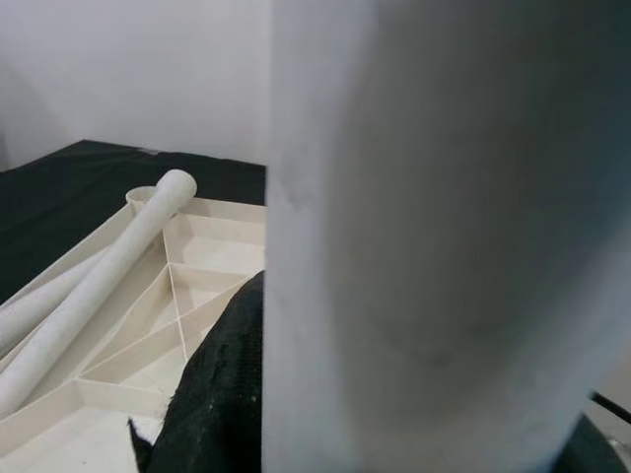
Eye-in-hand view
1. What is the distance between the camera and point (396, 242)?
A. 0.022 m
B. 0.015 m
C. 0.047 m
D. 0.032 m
C.
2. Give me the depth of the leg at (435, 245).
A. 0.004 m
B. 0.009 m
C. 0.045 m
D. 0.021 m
C.
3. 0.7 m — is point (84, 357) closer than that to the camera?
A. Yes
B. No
A.
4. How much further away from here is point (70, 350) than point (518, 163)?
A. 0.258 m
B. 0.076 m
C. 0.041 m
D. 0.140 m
A.
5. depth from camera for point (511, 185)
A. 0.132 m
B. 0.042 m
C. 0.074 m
B.
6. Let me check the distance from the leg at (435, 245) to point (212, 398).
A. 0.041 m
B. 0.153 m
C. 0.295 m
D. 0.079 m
A.
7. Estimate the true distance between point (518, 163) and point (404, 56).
0.017 m.
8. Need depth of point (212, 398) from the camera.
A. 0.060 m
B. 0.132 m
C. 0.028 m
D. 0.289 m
A.
